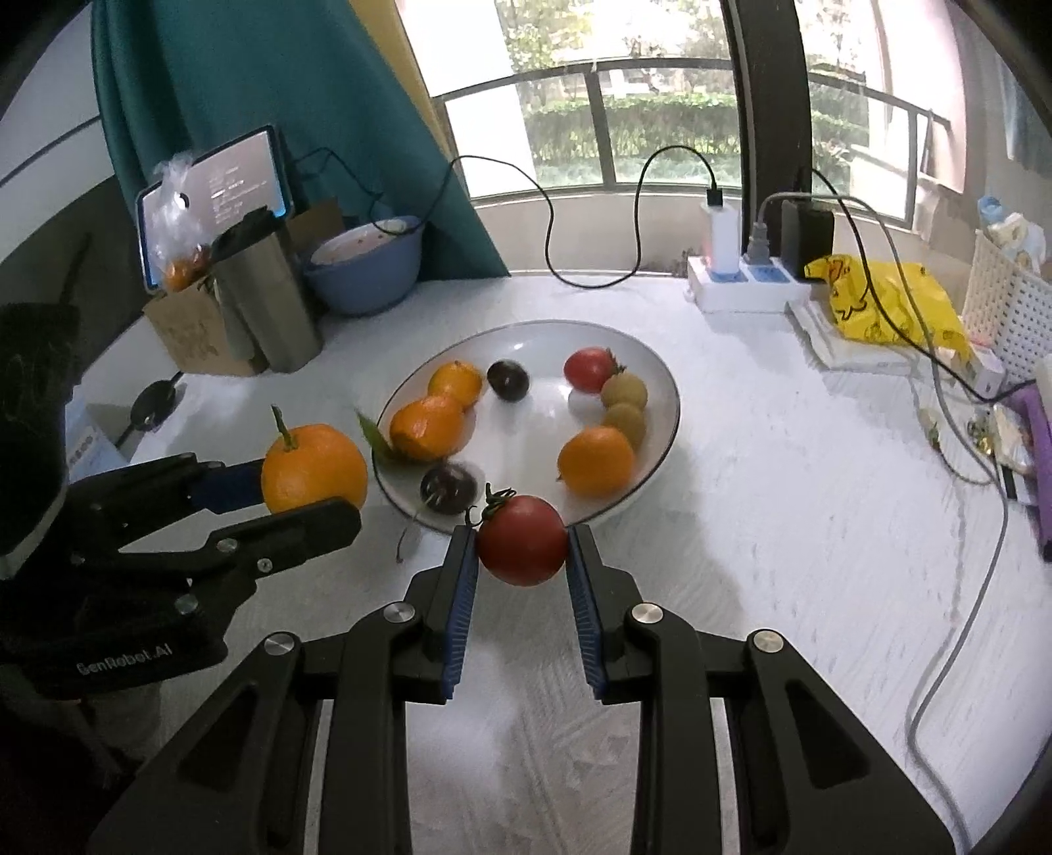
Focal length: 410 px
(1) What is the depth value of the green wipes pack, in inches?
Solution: Not in frame
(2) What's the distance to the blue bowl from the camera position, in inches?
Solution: 14.4
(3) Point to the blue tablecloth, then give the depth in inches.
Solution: No blue tablecloth visible
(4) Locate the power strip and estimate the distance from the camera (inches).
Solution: (742, 283), 11.2 inches
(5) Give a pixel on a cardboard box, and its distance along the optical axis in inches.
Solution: (191, 336), 15.0 inches
